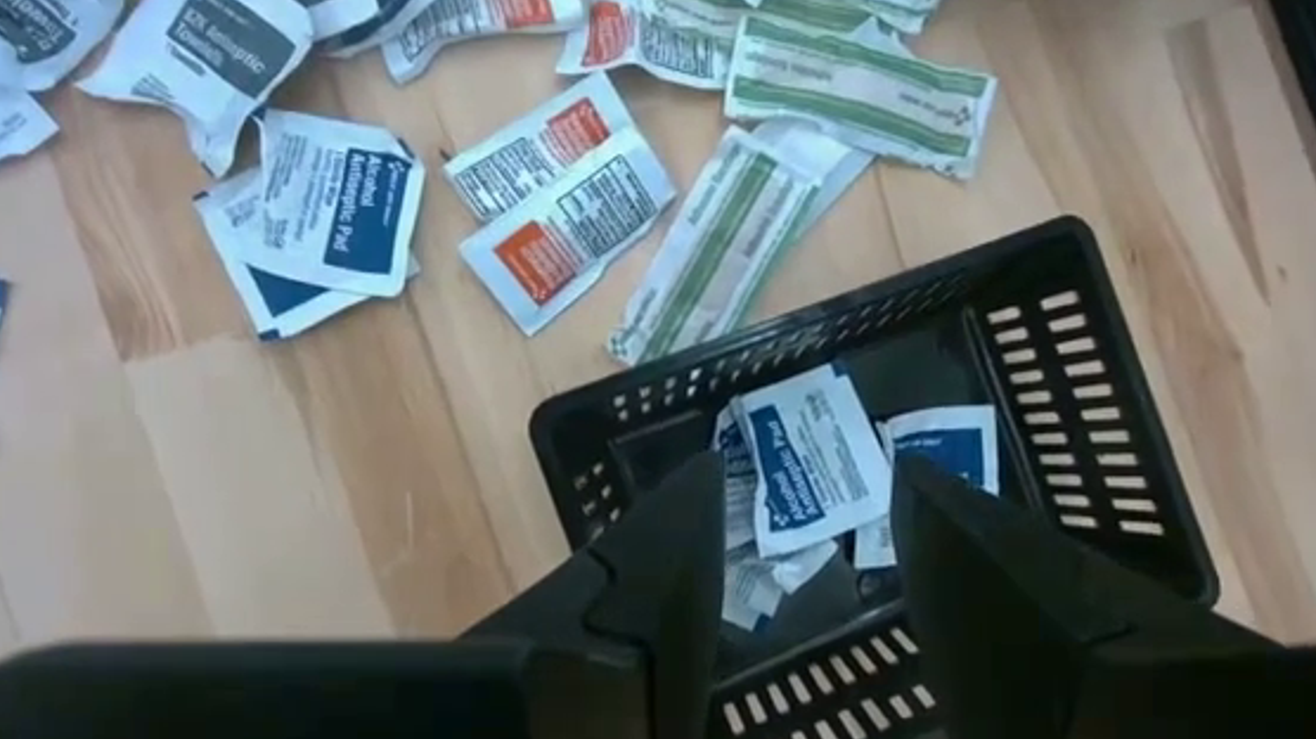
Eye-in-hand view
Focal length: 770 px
If this image were a map with north pointing up, which of the white packet at (543, 249) or the pale sachet at (211, 41) would lie further north?
[A] the pale sachet [B] the white packet
A
If someone behind the camera can't find the pale sachet at (211, 41), should I say check to the left or right of the white packet at (543, 249)?
[A] right [B] left
B
Which of the blue-marked antiseptic pad packet at (817, 453) or the pale sachet at (211, 41) does not have the other one to its left, from the camera's view?
[A] the pale sachet [B] the blue-marked antiseptic pad packet
A
Drawing a vertical line through the blue-marked antiseptic pad packet at (817, 453), how many of the white packet at (543, 249) and the blue-marked antiseptic pad packet at (817, 453) lie strictly to its left in the picture: one or none?
[A] none [B] one
B
If a banner gradually covered the image from the bottom up, which of the pale sachet at (211, 41) or the white packet at (543, 249) would be hidden first?
[A] the pale sachet [B] the white packet
B
